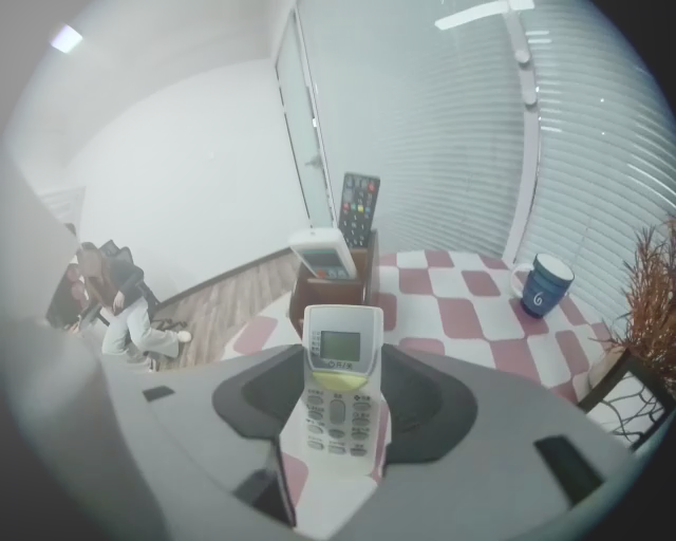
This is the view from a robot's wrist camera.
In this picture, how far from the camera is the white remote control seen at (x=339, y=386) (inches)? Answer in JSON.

{"estimate_in": 3.3}

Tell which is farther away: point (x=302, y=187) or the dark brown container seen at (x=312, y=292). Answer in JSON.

{"estimate": "point (x=302, y=187)"}

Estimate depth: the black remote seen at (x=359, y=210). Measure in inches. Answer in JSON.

{"estimate_in": 8.3}

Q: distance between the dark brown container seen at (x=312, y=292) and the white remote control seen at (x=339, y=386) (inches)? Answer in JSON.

{"estimate_in": 6.2}

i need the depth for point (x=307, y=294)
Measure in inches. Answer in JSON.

{"estimate_in": 8.9}

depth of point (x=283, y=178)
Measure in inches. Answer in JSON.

{"estimate_in": 67.5}

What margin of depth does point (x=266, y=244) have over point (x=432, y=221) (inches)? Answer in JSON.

{"estimate_in": 59.6}

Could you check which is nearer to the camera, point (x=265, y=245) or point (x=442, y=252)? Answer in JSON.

{"estimate": "point (x=442, y=252)"}

